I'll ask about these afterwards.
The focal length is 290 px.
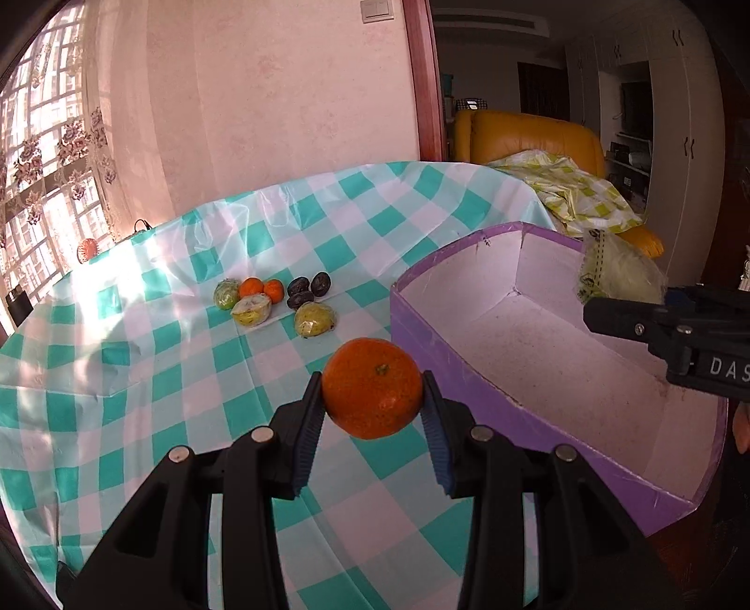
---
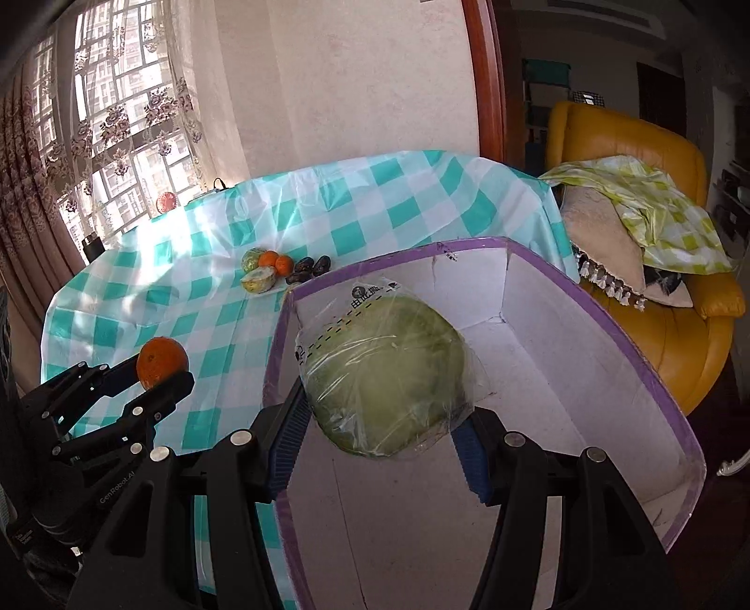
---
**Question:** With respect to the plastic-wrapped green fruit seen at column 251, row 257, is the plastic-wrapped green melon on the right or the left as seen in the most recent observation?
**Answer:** Right

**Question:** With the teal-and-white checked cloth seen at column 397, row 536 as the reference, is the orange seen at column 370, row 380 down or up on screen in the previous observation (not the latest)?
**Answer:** Up

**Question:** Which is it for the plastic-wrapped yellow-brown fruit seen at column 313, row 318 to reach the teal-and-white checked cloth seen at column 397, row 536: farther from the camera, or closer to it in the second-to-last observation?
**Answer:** Closer

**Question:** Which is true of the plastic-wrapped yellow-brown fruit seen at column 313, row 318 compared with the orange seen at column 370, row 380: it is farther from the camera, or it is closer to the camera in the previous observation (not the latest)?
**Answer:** Farther

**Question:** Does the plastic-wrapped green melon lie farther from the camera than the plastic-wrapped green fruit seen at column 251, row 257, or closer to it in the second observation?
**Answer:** Closer

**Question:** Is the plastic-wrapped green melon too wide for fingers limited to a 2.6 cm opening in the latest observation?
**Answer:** Yes

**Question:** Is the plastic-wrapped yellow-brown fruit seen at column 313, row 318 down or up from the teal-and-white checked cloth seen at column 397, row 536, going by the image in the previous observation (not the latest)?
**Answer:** Up

